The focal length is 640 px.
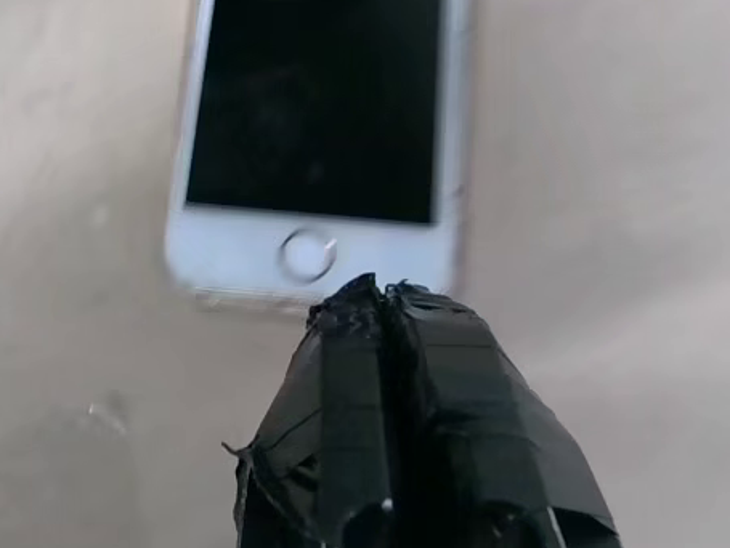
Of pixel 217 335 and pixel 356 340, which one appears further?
pixel 217 335

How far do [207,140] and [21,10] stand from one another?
5.6 cm

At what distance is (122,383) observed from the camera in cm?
12.9

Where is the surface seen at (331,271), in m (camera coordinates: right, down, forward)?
(-0.007, -0.001, 0.129)

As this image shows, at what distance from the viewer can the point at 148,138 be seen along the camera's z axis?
0.14 m

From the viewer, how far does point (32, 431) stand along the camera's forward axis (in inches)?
4.96

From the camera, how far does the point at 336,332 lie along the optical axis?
0.261ft

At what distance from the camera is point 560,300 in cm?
13.6

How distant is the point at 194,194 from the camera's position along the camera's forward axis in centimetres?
13.1

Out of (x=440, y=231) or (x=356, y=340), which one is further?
(x=440, y=231)

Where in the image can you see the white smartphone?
(320, 87)

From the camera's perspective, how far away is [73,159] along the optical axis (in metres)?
0.14

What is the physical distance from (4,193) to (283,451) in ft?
0.35

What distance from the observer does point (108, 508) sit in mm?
125

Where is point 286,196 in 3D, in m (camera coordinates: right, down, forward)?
(-0.016, -0.016, 0.130)

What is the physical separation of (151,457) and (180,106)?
0.07 metres

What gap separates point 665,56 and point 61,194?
138 millimetres
